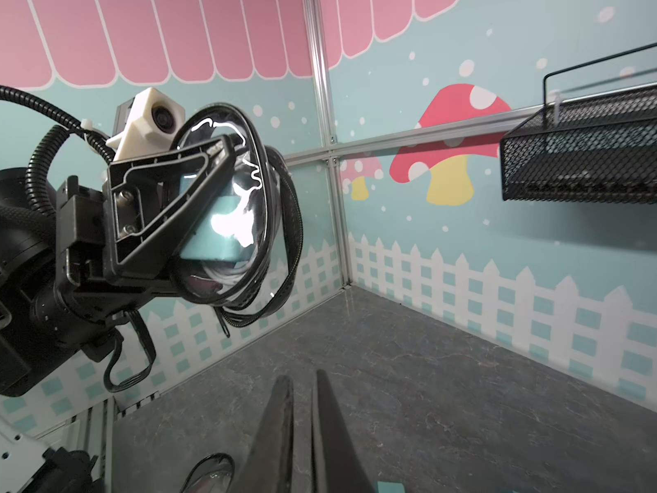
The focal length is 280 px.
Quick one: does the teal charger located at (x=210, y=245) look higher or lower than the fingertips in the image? The teal charger located at (x=210, y=245) is higher in the image.
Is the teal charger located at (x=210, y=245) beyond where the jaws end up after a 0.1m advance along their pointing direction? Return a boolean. False
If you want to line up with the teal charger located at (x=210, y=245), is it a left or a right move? Left, judging by the image.
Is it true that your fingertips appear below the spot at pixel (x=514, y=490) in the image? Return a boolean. False.
